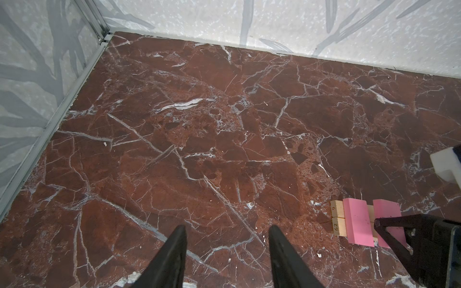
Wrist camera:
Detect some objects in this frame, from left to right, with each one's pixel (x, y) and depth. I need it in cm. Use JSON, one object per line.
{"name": "wooden block", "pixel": [337, 208], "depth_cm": 26.3}
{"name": "wooden block", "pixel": [339, 224], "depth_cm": 25.4}
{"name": "pink block", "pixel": [359, 231], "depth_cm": 23.7}
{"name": "pink block", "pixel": [383, 208], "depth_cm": 23.5}

